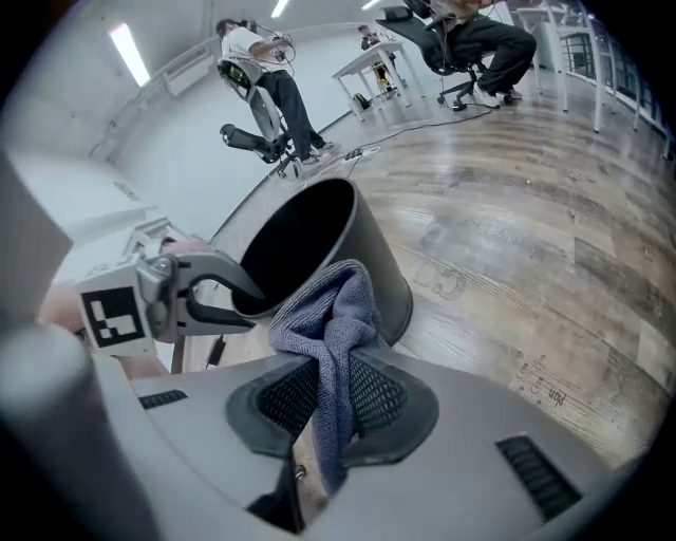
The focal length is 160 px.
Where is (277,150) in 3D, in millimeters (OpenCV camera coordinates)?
(-770, -1556, 1766)

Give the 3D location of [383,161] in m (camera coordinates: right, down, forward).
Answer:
(0.248, -0.552, 0.716)

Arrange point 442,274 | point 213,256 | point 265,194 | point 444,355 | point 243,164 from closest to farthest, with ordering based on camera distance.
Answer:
1. point 213,256
2. point 444,355
3. point 442,274
4. point 265,194
5. point 243,164

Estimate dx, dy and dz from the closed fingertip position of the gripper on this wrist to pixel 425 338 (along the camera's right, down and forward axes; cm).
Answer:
(17.2, 7.7, 15.3)

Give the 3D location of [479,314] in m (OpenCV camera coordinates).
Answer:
(0.256, 0.082, 0.224)

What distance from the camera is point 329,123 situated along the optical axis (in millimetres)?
3260

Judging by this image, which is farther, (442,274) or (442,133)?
(442,133)

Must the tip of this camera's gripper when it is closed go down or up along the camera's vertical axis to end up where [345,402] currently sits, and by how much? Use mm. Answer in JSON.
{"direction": "down", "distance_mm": 42}

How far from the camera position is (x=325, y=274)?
11.0 cm

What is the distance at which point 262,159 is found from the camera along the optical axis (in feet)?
6.015

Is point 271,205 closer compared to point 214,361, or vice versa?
point 214,361

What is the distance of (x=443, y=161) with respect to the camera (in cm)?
48.2

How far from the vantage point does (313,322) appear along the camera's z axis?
0.335 ft

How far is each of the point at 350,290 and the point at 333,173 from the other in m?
1.073

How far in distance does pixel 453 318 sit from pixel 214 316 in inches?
14.85

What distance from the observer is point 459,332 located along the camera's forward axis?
230 mm

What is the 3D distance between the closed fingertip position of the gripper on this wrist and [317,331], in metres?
0.013

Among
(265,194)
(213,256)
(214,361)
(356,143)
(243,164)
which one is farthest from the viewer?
(243,164)

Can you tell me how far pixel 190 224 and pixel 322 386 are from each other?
3.931 m

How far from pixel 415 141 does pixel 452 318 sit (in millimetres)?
920

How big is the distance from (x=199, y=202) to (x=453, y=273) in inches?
153.86

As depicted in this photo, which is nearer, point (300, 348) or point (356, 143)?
point (300, 348)

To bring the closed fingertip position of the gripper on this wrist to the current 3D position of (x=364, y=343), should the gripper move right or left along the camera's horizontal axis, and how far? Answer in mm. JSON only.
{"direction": "right", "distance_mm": 28}

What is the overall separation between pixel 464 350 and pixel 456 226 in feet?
0.924

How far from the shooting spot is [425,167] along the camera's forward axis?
0.518 metres

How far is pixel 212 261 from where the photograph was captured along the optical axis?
0.153m

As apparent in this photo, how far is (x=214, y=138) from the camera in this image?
6.872ft
